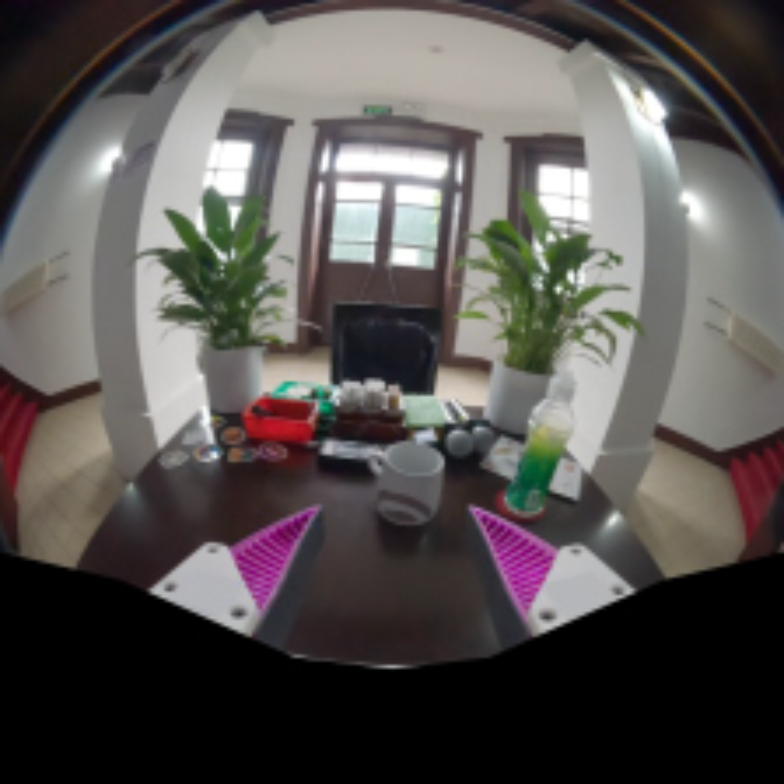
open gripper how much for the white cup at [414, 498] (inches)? About 3.4 in across.
